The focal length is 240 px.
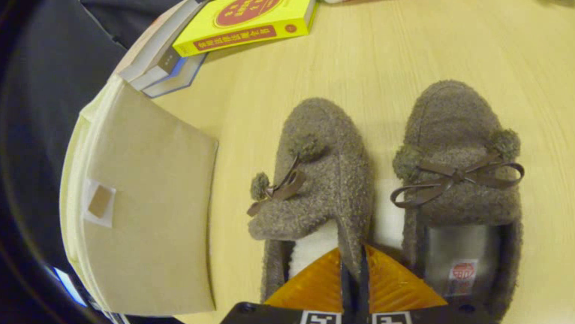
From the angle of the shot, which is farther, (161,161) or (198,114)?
(198,114)

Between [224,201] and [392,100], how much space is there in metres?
0.222

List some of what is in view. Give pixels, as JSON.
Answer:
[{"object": "beige storage box", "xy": [142, 204]}]

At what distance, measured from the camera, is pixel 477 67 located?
7.32 inches

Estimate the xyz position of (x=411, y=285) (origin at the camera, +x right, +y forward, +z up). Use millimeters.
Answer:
(50, 87, -67)

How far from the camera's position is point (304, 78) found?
0.291 m

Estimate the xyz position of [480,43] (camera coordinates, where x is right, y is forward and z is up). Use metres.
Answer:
(0.228, 0.192, 0.172)

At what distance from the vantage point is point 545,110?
0.424 feet

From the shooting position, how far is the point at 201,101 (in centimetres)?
38.0

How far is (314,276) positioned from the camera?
109mm

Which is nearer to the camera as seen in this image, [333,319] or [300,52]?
[333,319]

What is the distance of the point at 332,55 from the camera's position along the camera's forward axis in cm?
28.8

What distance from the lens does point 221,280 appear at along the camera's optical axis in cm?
23.4

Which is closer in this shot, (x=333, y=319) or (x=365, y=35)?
(x=333, y=319)

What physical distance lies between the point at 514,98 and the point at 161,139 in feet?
1.211

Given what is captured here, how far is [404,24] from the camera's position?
25.7 cm

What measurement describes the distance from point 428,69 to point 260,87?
22.1cm
